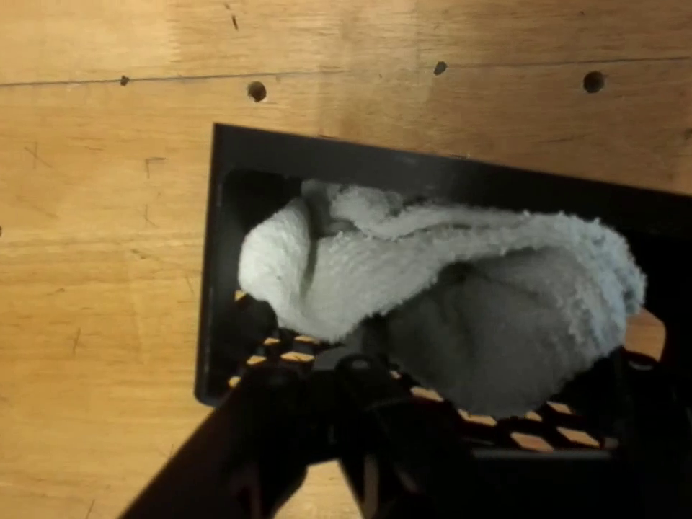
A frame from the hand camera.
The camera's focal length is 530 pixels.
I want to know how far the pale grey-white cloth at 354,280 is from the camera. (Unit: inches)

5.8 in

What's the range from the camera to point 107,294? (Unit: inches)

11.9 in

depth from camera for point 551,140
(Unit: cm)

24.6 cm

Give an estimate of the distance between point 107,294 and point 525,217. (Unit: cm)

25.4 cm

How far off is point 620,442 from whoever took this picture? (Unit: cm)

9.4 cm

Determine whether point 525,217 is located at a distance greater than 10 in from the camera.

no

